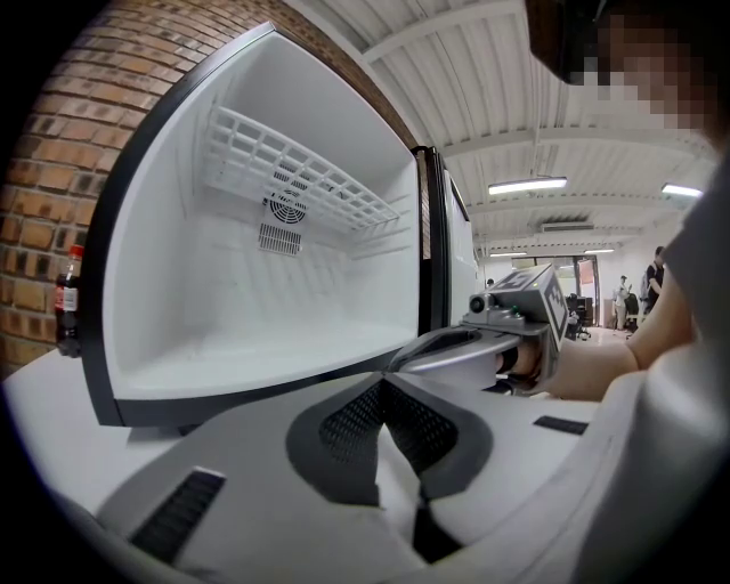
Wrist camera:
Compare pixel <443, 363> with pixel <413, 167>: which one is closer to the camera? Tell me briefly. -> It's pixel <443, 363>.
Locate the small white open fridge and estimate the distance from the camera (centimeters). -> <227, 274>, 24 centimeters
